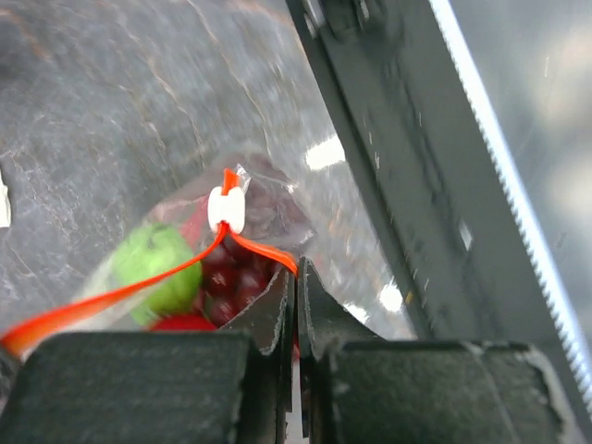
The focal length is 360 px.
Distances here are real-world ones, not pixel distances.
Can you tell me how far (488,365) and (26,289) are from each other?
1.631ft

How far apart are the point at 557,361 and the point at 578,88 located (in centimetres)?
26.9

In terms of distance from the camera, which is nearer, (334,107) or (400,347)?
(400,347)

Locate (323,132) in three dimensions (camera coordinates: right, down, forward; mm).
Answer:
(23, -93, 373)

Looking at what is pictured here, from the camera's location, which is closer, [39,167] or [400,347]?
[400,347]

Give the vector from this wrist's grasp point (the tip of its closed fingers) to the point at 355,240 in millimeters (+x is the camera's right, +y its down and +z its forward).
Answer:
(57, -1, 222)

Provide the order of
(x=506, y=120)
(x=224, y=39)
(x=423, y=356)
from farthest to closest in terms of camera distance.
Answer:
(x=224, y=39) > (x=506, y=120) > (x=423, y=356)

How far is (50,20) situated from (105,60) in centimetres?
7.9

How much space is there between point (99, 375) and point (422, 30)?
0.41m

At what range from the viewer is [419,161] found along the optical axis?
0.36m

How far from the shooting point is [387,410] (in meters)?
0.03

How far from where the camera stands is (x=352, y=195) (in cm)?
37.1

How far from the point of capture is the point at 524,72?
35.4 cm

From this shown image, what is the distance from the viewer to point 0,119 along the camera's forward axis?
15.84 inches

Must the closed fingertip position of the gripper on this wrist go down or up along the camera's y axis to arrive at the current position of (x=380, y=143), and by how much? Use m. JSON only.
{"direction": "up", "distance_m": 0.099}

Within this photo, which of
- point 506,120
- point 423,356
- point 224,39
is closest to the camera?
point 423,356

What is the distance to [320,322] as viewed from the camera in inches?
3.33

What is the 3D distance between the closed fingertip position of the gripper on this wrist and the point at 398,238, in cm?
24.1

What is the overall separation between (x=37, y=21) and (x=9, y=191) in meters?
0.19

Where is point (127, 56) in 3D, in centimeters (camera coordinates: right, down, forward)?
(-18.9, -18.0, 38.9)

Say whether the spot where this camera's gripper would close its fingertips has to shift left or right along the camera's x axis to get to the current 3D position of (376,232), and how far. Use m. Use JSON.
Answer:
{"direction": "right", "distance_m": 0.079}

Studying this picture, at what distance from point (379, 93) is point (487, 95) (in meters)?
0.11

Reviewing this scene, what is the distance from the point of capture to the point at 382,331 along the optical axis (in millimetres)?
370

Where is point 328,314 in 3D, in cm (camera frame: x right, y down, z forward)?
(0.7, 2.3, 9.0)

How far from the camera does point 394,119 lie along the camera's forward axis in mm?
365

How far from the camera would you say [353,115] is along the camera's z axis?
37.0 centimetres

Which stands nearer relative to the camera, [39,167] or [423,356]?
[423,356]
